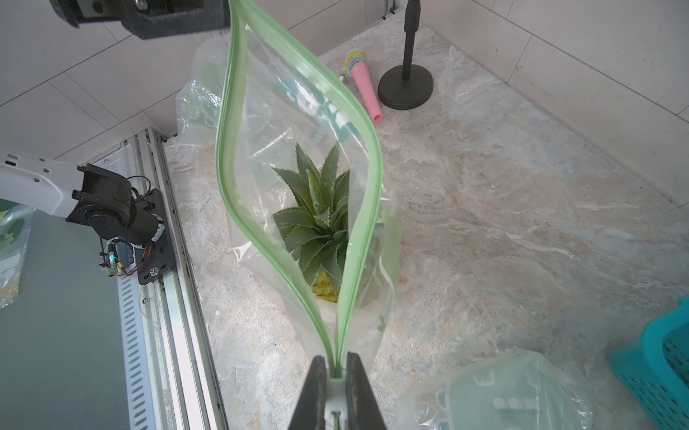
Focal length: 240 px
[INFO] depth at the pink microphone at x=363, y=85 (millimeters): 523
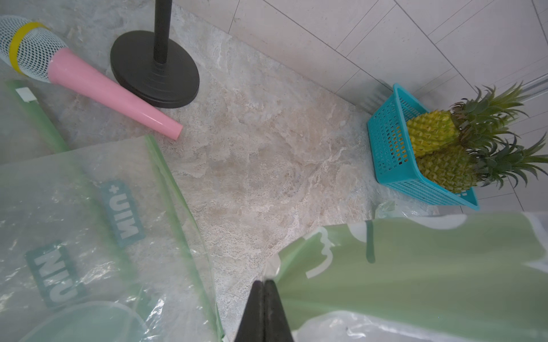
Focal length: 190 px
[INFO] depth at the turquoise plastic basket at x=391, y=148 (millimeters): 463
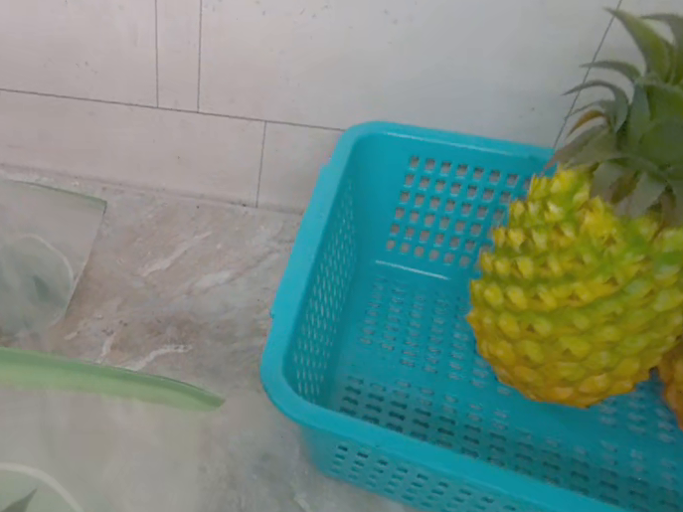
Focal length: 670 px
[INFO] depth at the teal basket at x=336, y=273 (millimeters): 514
